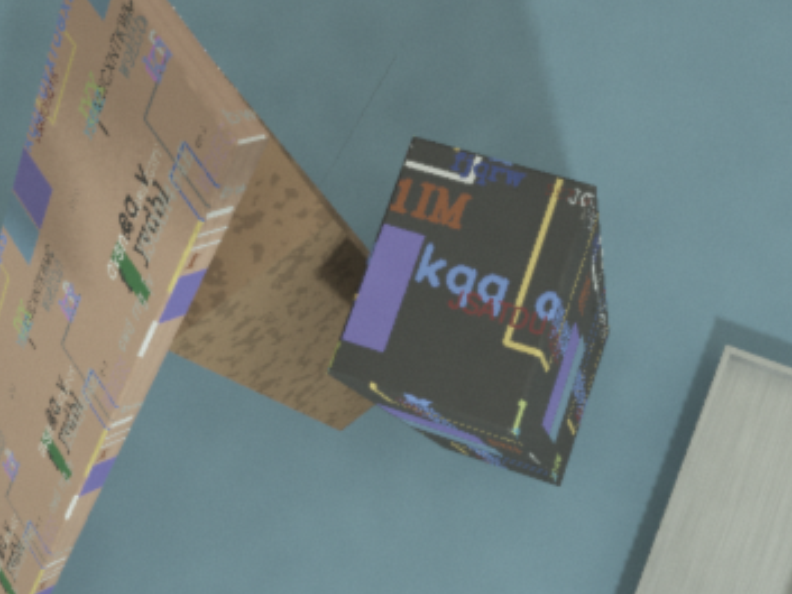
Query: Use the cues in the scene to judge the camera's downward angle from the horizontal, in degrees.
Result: 72
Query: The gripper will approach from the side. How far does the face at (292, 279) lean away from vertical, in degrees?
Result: 0
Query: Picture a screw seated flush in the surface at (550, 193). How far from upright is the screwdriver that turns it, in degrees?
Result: 0
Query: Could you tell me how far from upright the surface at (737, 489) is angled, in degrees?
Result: 90
